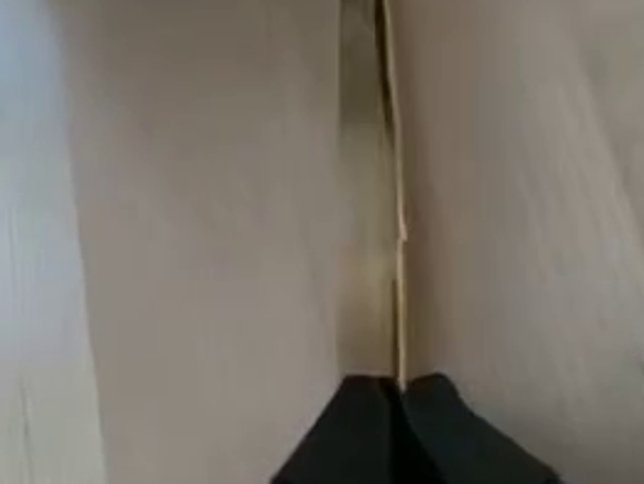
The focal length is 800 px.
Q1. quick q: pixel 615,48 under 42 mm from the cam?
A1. no

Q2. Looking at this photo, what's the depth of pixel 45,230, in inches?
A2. The camera is 5.8 in from pixel 45,230.

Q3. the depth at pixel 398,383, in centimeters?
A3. About 10.6 cm from the camera.

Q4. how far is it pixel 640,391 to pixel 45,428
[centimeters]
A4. Around 9.8 cm, point to point.

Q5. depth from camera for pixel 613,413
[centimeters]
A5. I'd estimate 9.4 cm.

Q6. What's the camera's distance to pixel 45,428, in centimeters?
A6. 13.8 cm.

